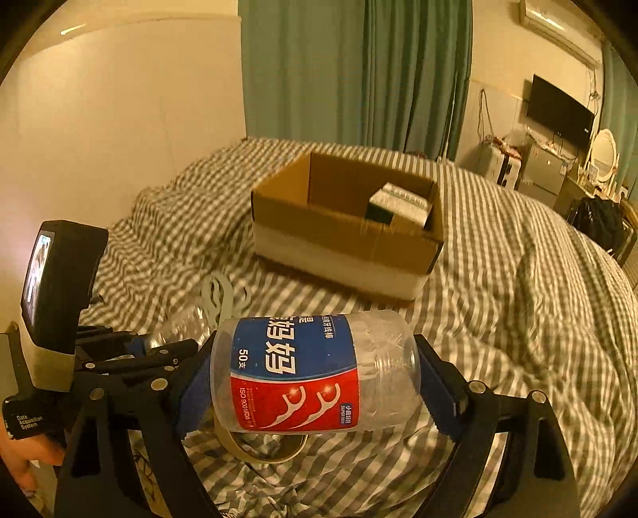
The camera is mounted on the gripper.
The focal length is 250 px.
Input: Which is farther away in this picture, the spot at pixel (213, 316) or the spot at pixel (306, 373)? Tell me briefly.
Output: Probably the spot at pixel (213, 316).
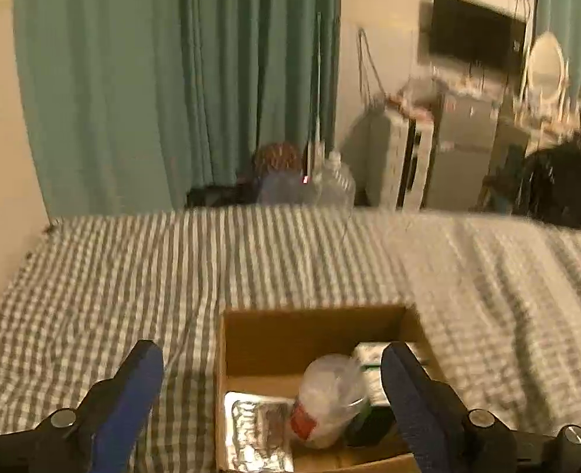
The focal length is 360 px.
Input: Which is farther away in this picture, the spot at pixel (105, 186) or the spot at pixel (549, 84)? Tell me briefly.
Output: Probably the spot at pixel (549, 84).
